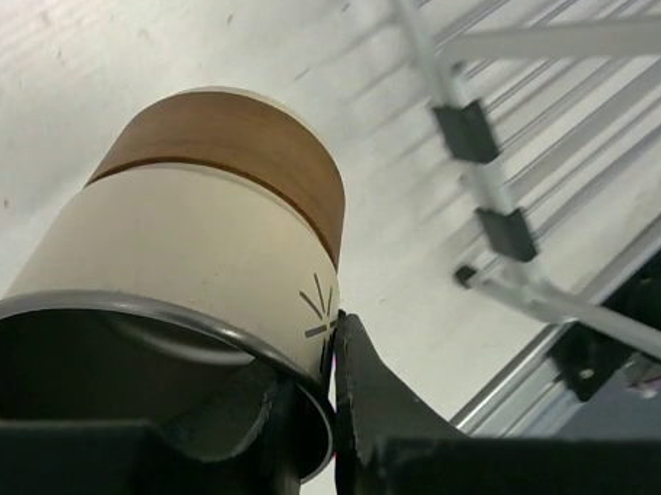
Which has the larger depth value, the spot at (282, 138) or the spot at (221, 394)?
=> The spot at (282, 138).
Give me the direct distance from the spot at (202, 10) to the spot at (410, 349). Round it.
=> 25 centimeters.
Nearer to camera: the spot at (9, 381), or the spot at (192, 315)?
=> The spot at (192, 315).
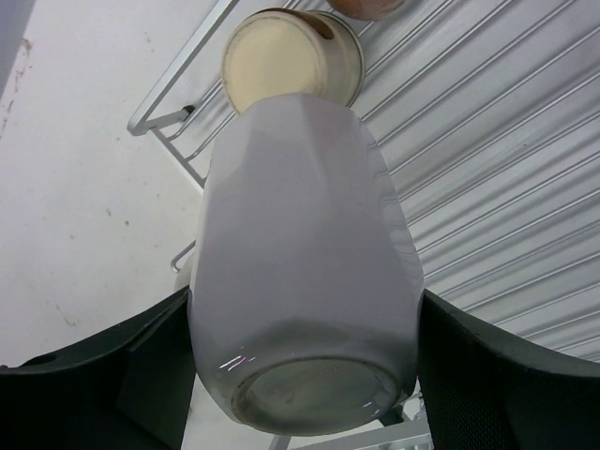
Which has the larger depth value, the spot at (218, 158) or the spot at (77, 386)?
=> The spot at (218, 158).
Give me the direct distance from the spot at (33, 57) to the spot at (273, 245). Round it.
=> 46 centimeters.
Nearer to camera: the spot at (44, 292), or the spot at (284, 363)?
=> The spot at (284, 363).
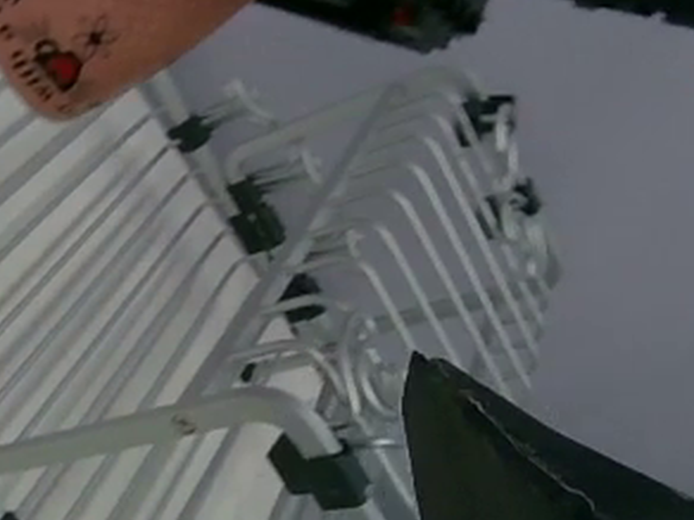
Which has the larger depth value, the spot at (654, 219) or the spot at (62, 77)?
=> The spot at (654, 219).
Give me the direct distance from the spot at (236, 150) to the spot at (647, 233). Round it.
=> 30 centimeters.
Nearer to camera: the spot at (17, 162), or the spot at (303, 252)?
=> The spot at (303, 252).
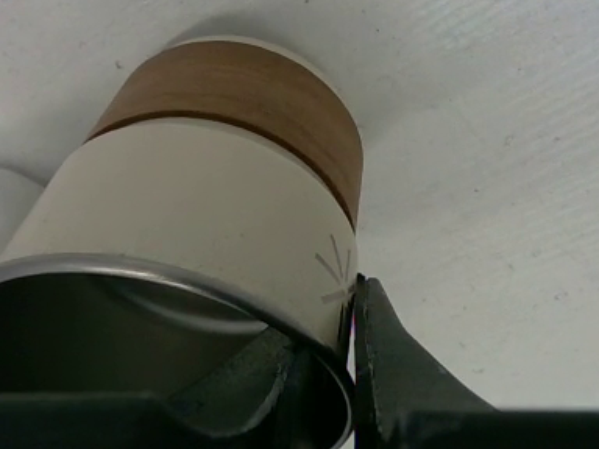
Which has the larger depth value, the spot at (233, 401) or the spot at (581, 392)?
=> The spot at (581, 392).
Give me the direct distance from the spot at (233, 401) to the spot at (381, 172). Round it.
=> 12 centimeters.
